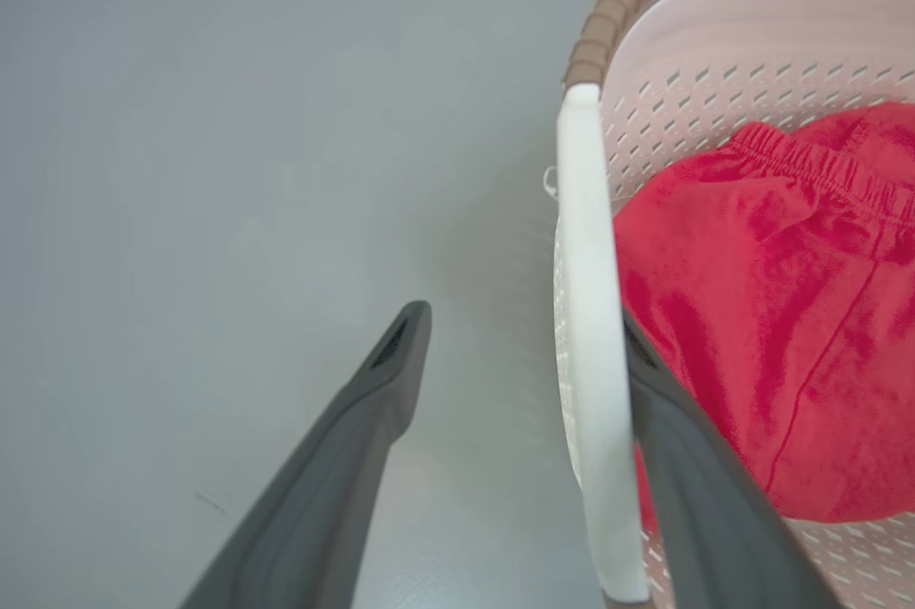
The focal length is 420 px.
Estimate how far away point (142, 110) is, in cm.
24.2
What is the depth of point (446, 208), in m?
0.242
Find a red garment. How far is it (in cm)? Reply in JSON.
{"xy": [829, 259], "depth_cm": 16.4}
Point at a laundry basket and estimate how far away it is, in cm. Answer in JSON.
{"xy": [755, 74], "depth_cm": 15.4}
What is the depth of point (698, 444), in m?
0.065
